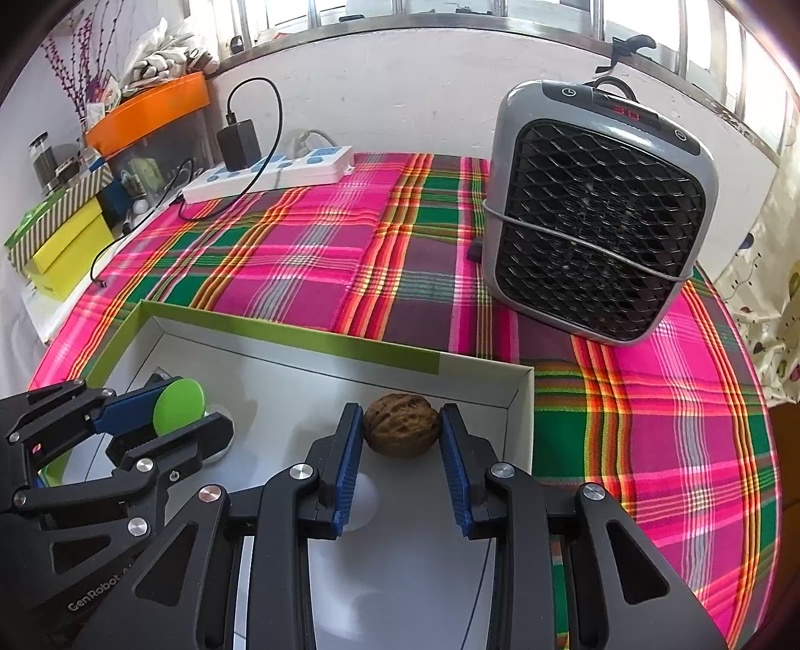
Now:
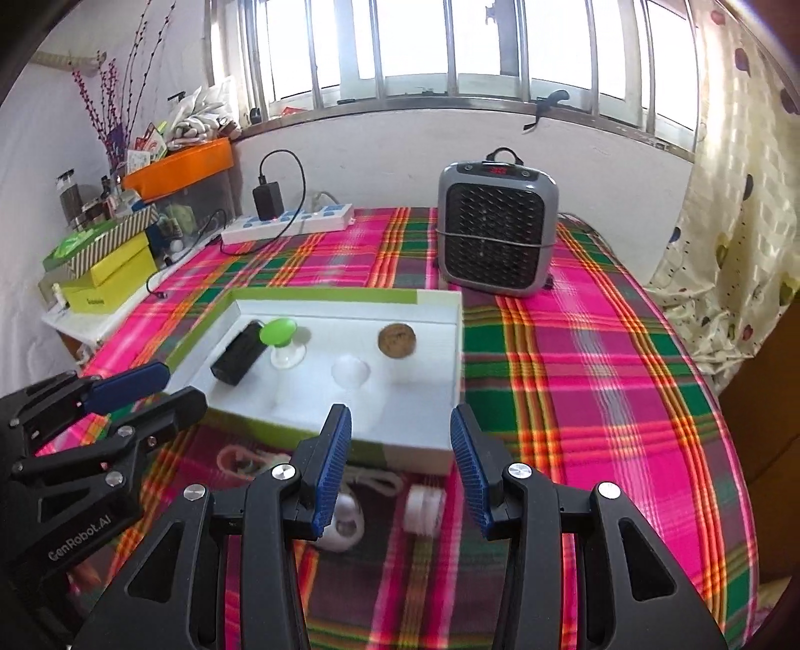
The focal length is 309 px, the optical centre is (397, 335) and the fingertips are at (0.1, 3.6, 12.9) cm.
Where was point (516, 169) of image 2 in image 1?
[662, 122]
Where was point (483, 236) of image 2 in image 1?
[577, 237]
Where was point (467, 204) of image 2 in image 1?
[560, 167]
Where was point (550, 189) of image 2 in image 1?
[710, 179]
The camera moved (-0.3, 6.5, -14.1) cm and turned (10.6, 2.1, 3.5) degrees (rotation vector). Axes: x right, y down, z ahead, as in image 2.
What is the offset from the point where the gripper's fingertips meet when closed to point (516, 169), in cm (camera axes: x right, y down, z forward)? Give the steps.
Match in image 1: (662, 122)
Lens distortion: too large to triangulate
Depth by eye ≈ 23.0 cm
Right of the camera ≈ 10.6 cm
Down from the camera ≈ -14.7 cm
Offset = (right, down, depth) - fingertips = (10.6, -14.7, 23.0) - (0.1, 3.6, 12.9) = (10.5, -18.3, 10.1) cm
If I closed now, would that point be between the fingertips? no
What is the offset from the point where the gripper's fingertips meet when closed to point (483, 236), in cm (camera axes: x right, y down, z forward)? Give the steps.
Match in image 1: (577, 237)
Lens distortion: too large to triangulate
Depth by eye ≈ 26.8 cm
Right of the camera ≈ 7.9 cm
Down from the camera ≈ -9.2 cm
Offset = (right, down, depth) - fingertips = (7.9, -9.2, 26.8) - (0.1, 3.6, 12.9) = (7.8, -12.8, 13.9) cm
If I closed now, would that point be between the fingertips? no
